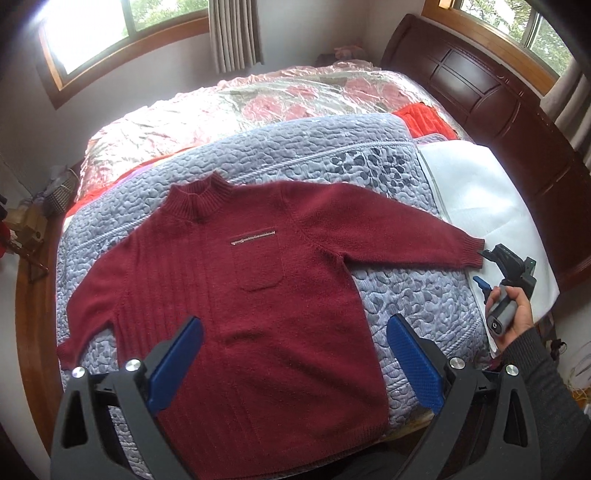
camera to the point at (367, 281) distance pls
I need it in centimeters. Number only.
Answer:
39.6
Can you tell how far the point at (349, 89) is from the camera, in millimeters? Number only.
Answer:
969
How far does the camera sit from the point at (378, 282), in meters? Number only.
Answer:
0.395
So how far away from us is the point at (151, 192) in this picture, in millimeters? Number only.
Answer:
449
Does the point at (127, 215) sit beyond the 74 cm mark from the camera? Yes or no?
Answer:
No.
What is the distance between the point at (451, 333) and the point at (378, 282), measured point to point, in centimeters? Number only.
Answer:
20.3
